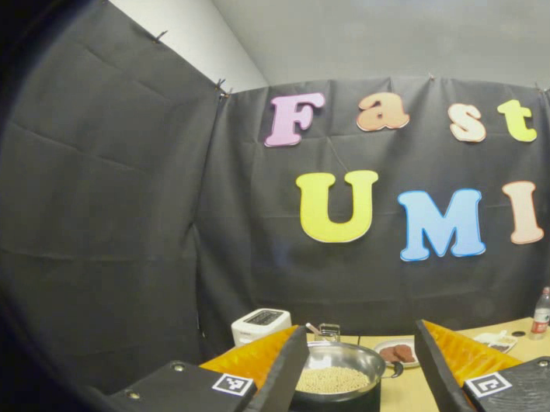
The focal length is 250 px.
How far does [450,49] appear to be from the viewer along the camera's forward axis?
136.2 centimetres

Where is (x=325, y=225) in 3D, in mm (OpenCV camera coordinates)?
(210, 92, 1017)

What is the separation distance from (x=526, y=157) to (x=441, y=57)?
1.516 meters

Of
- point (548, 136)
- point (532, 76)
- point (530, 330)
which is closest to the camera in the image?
point (530, 330)

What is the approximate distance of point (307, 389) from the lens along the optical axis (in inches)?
17.44

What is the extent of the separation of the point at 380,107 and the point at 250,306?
1.270m

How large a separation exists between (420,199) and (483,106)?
2.522ft

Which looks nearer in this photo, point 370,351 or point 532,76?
point 370,351

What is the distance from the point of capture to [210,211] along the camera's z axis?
1.215 meters

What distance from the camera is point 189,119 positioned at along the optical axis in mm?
1243

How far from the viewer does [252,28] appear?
1890 millimetres

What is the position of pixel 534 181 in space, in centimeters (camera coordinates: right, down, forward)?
(119.3, -14.1, 68.2)

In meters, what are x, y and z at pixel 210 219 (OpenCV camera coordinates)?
(-0.322, 0.072, 1.205)

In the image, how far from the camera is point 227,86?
1.589 metres

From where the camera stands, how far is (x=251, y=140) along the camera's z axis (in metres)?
1.273

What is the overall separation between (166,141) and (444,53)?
230.9 centimetres

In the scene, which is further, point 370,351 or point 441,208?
point 441,208

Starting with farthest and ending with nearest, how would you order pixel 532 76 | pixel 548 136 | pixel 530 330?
pixel 532 76 > pixel 548 136 > pixel 530 330

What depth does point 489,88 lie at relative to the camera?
89.5cm

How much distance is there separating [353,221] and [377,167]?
29.8 cm

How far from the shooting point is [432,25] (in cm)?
124.5

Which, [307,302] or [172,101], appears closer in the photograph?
[307,302]

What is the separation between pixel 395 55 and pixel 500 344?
2.526 metres
